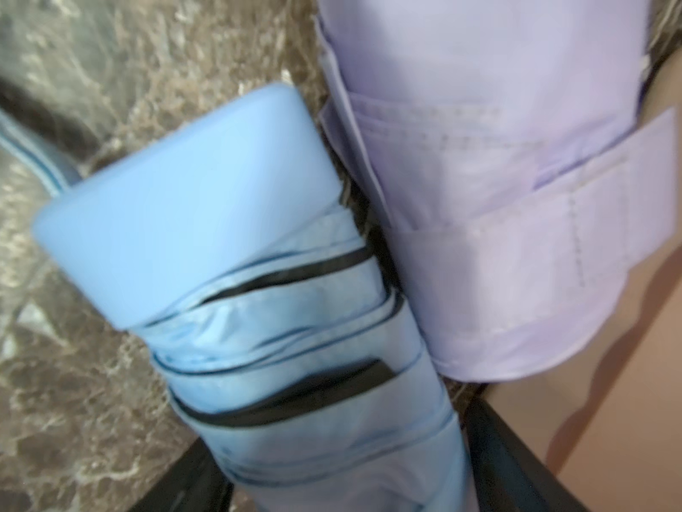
Does the spot at pixel [606, 366] appear deeper in the image than the light blue umbrella near [222, 266]? Answer: yes
Does the spot at pixel [629, 429] appear deeper in the image than the spot at pixel [192, 65]? Answer: yes
Please tell me the depth of the spot at pixel [469, 350] as seen from the camera. Answer: about 7.6 centimetres
